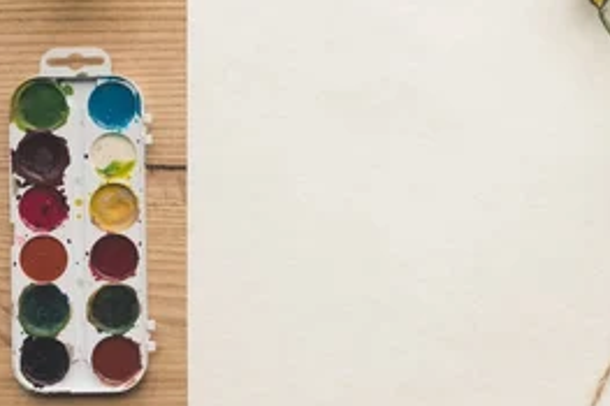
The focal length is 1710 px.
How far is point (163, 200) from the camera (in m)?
0.809
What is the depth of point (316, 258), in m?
0.806
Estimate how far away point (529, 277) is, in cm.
80.6
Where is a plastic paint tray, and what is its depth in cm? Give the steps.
Location: (80, 228)
Opposite edges: (77, 49), (80, 393)
Size in the image = √((80 - 77)² + (393 - 49)²) = 344 px
Actual size ≈ 16.2 cm
Depth = focal length · actual size / size in the image = 1710 · 16.2 / 344 = 80.5 cm
